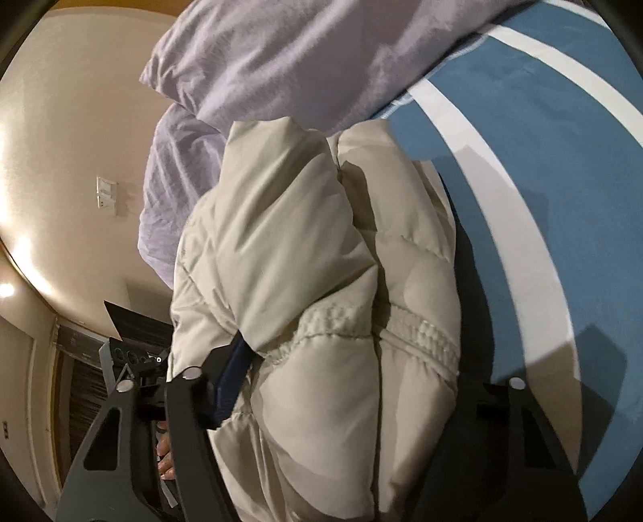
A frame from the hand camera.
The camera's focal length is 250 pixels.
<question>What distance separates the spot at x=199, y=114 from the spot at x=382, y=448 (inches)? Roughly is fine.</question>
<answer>approx. 17 in</answer>
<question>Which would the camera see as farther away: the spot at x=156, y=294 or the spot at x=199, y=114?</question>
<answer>the spot at x=156, y=294</answer>
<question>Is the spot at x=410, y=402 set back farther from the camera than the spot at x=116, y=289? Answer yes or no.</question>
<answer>no</answer>
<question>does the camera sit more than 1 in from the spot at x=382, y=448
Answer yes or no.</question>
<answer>yes</answer>
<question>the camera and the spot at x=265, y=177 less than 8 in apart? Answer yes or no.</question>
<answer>yes</answer>
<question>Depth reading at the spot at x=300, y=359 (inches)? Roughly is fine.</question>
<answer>approx. 3 in</answer>
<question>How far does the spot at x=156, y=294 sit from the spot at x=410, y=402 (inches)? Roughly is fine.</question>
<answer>approx. 55 in</answer>
